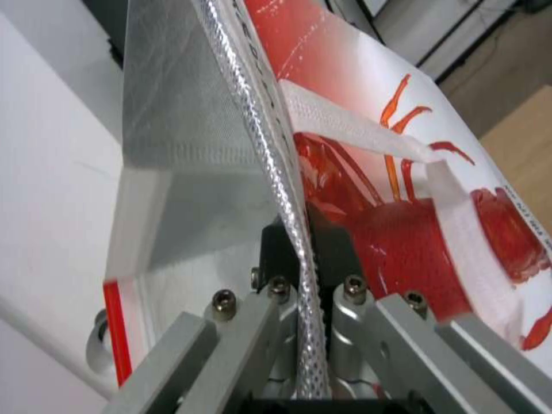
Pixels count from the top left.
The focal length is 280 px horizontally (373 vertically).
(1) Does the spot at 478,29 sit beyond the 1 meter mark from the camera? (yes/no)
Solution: Yes
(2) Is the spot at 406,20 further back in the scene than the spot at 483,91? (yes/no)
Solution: Yes
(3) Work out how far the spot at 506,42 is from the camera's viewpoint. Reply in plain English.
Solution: It's roughly 2.1 meters from the lens.
